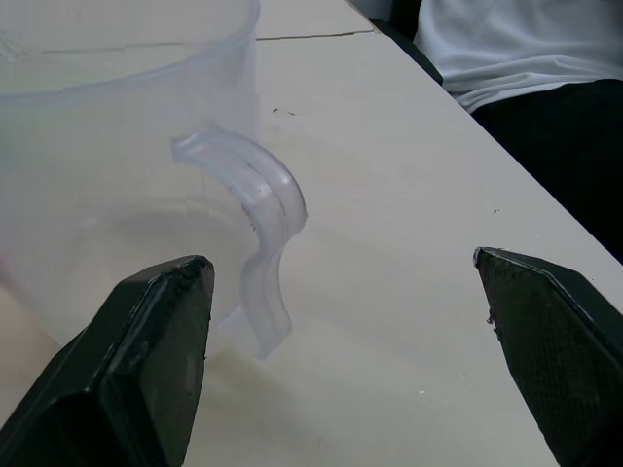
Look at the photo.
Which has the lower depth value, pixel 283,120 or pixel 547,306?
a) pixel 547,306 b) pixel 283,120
a
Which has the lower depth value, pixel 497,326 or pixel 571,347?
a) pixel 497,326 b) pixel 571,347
b
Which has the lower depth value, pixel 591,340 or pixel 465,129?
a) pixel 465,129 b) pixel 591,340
b
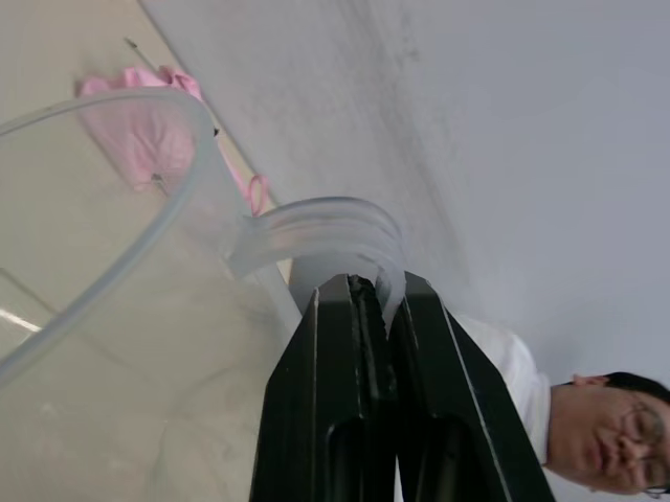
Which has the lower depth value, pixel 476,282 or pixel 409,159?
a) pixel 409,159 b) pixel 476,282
a
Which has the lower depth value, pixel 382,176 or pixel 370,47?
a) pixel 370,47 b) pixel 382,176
a
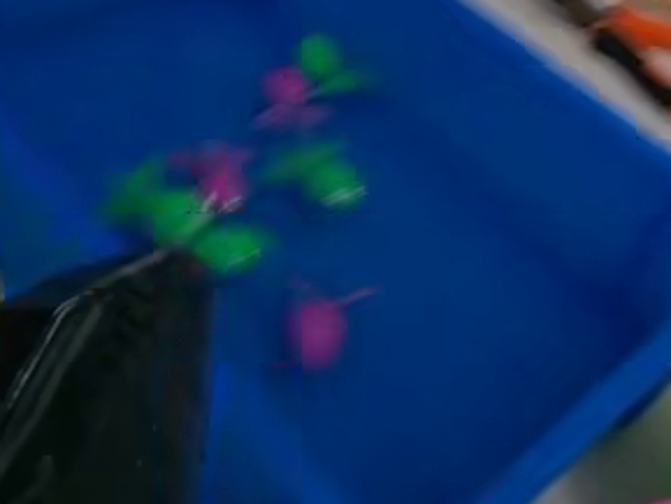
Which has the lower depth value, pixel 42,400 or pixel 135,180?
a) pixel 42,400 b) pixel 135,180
a
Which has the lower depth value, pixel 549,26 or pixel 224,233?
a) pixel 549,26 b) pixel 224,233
b
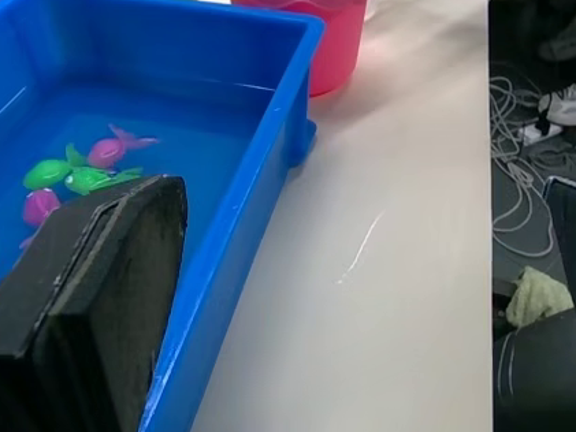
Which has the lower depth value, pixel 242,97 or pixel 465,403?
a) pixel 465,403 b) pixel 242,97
a
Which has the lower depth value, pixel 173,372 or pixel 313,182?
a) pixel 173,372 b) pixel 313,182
a
